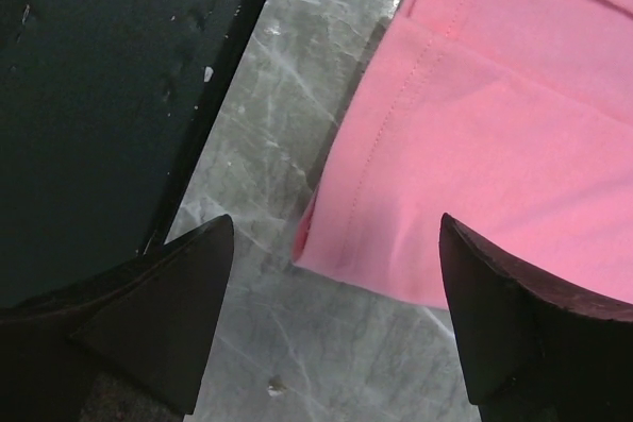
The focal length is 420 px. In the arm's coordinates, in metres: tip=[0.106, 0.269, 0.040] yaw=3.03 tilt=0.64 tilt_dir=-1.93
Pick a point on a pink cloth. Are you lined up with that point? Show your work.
Pink cloth: pixel (516, 106)
Spot straight below the gripper: (328, 212)
Error right in the image: about 0.085 m
Error up in the image: about 0.038 m
Image right, in the arm's axes = (cos(yaw), sin(yaw)) = (cos(3.03), sin(3.03)) = (-0.994, 0.111)
Image up, in the arm's axes = (-sin(yaw), cos(yaw)) = (-0.111, -0.994)
Move = error right * image right + error up * image up = 0.085 * (-0.994, 0.111) + 0.038 * (-0.111, -0.994) = (-0.089, -0.028) m
Target = tip + move = (0.106, 0.269) + (-0.089, -0.028) = (0.017, 0.241) m
Length of the move = sqrt((-0.089)^2 + (-0.028)^2) = 0.093 m
Lined up (within 0.02 m)? 0.093 >= 0.02, so no
